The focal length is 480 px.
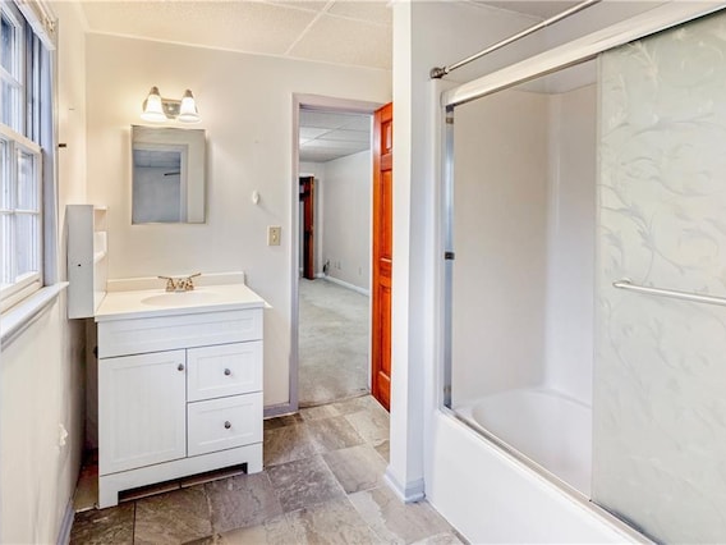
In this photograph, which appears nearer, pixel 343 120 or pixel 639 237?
pixel 639 237

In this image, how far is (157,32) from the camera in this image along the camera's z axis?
247 centimetres

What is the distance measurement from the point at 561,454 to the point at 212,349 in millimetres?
1691

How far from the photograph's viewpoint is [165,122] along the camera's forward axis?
2.63m

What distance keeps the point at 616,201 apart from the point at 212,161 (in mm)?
2147

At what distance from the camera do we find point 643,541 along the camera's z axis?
49.5 inches

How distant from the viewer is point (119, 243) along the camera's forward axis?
102 inches

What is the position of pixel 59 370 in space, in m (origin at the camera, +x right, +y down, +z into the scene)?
(-1.13, 0.36, 1.82)

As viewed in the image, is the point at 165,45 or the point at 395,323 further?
the point at 165,45

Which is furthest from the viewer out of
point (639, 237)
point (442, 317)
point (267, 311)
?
point (267, 311)

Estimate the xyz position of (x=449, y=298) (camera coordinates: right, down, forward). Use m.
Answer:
(0.38, 0.11, 2.08)

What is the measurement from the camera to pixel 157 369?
214 cm

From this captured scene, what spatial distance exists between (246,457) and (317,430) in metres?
0.55

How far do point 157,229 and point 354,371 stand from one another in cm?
188

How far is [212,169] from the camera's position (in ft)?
9.06

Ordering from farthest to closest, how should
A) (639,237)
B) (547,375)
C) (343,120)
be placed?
1. (343,120)
2. (547,375)
3. (639,237)

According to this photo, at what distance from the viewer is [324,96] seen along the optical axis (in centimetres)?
294

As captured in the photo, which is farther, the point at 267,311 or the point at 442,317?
the point at 267,311

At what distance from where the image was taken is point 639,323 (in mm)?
1350

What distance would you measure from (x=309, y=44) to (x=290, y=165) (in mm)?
678

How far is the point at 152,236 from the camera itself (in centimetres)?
266

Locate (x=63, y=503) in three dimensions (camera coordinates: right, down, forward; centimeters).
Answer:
(-113, 87, 184)

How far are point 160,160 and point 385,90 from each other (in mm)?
1433
